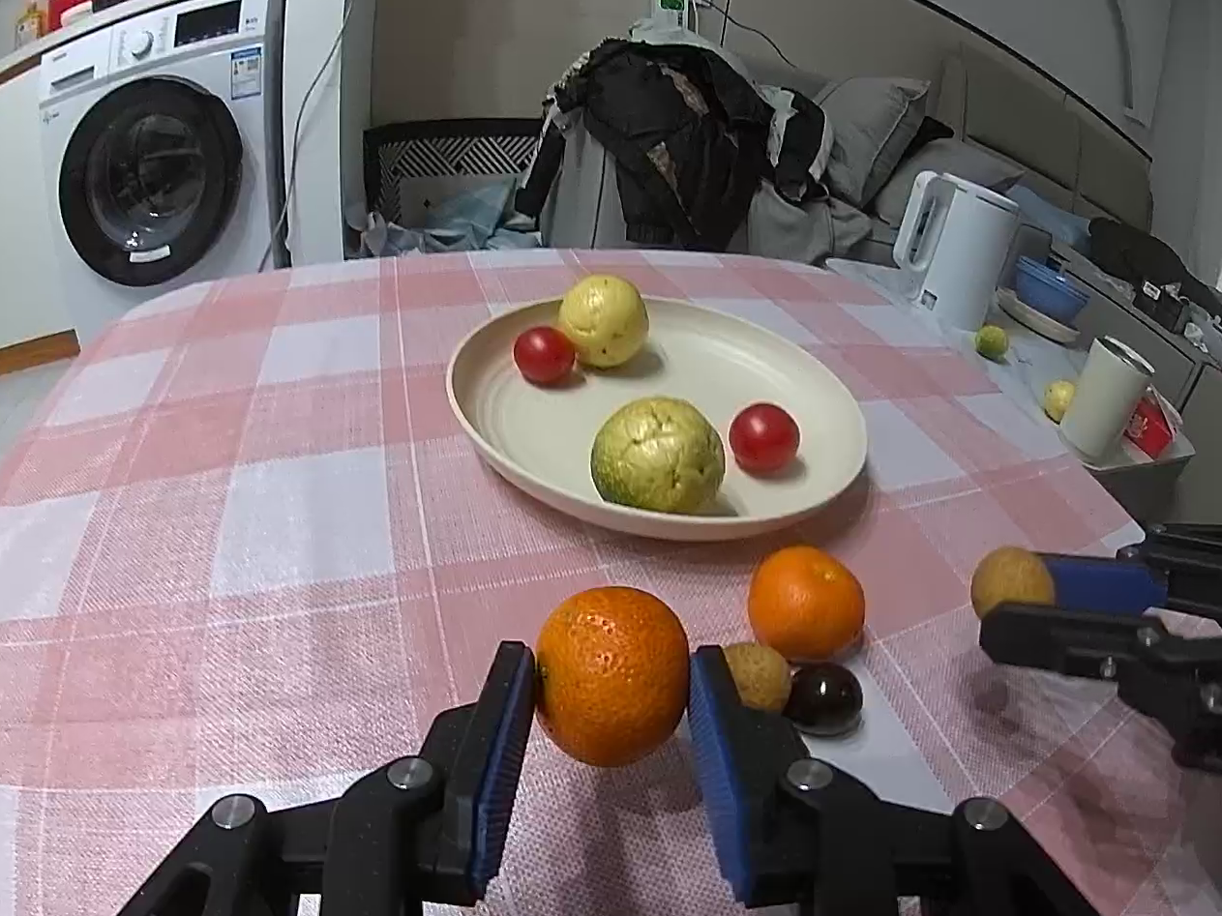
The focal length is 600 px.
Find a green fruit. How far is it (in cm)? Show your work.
Pixel: (655, 452)
Edges: (593, 446), (725, 461)
Size in the image = sqrt((725 - 593)**2 + (461 - 446)**2) = 133 px
Real size ~ 4.6 cm
Depth = focal length * real size / size in the image = 600 * 4.6 / 133 = 20.8 cm
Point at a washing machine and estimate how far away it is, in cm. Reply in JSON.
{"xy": [171, 181], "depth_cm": 95.3}
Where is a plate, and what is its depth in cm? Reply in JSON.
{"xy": [714, 360], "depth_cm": 33.4}
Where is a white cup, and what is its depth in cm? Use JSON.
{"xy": [1112, 381], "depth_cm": 45.8}
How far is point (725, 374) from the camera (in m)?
0.326
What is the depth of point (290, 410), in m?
0.265
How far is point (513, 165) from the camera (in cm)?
155.9
